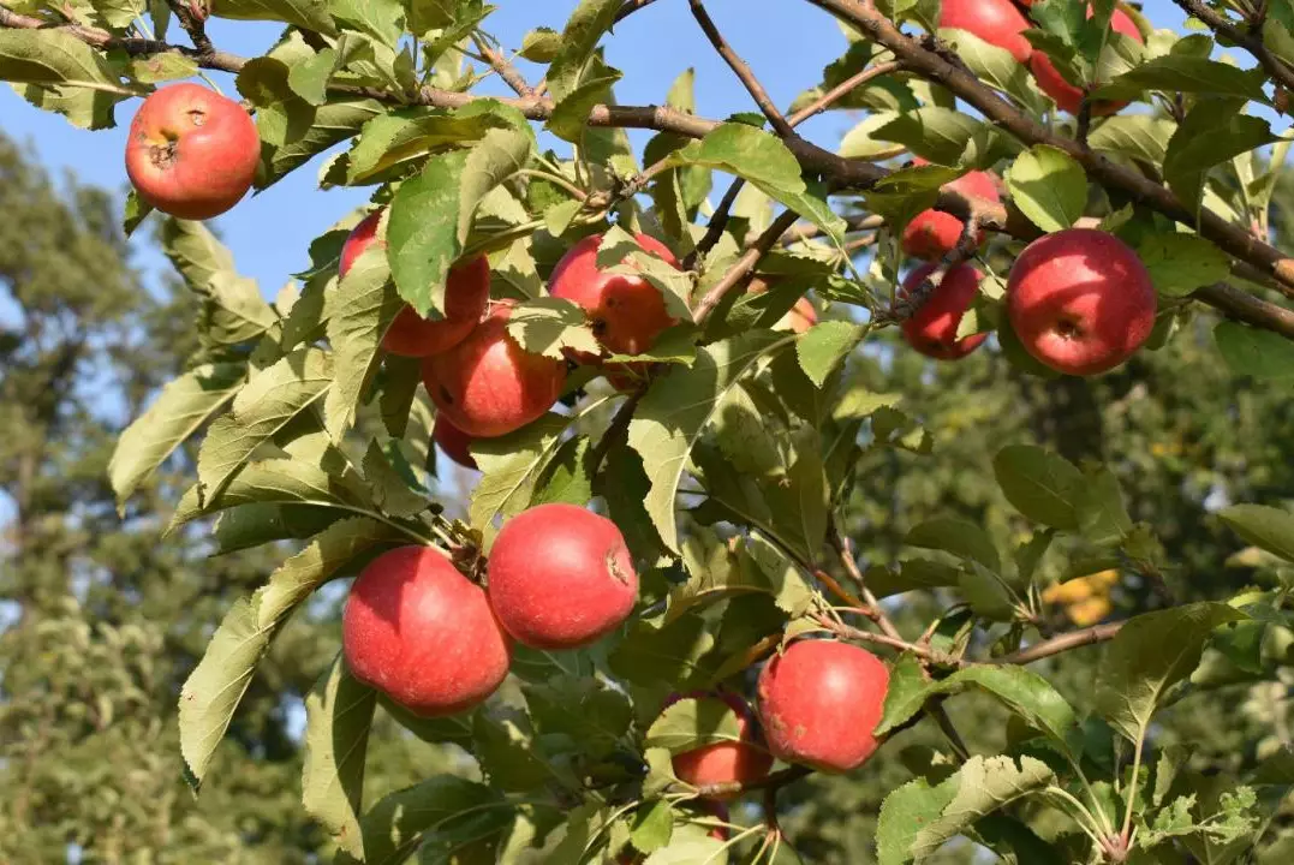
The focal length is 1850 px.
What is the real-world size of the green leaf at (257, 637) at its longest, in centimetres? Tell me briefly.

around 12.6 cm

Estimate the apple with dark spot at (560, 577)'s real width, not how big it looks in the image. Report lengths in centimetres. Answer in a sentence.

That'd be about 6.2 cm.

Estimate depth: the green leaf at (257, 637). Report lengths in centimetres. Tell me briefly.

Close to 79.0 cm.

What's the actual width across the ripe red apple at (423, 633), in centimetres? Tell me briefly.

About 7.3 cm.

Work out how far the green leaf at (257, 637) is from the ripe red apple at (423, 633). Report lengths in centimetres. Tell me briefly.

Straight line: 8.1 cm.

